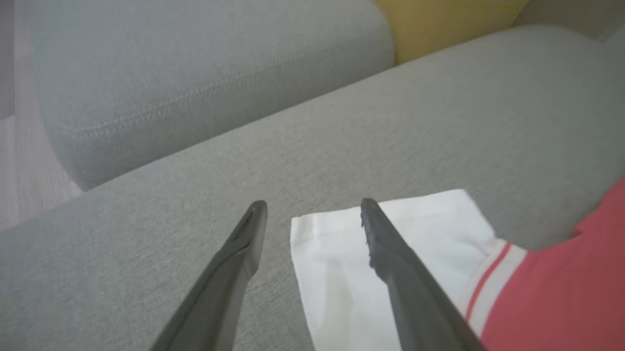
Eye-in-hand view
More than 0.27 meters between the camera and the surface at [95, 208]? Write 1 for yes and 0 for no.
0
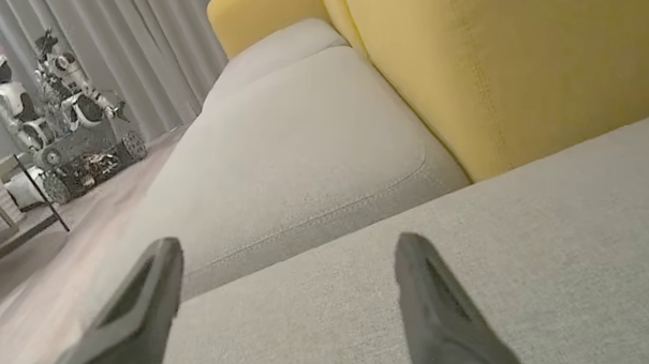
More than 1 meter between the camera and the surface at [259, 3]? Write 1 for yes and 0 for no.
1
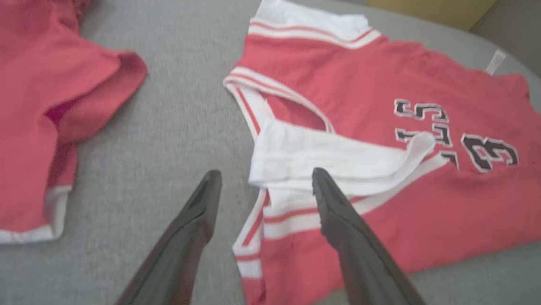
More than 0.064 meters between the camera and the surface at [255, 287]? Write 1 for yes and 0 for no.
1
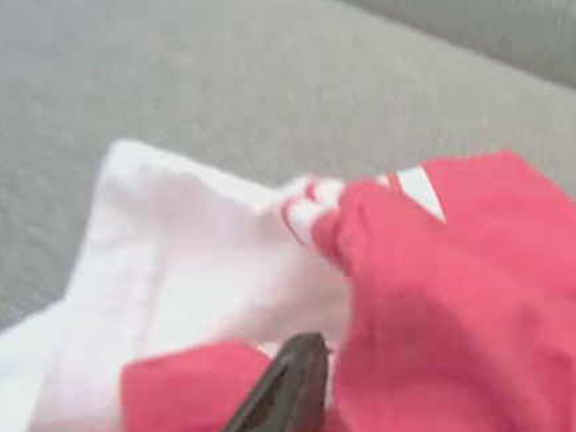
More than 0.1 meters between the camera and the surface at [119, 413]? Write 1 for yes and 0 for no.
1
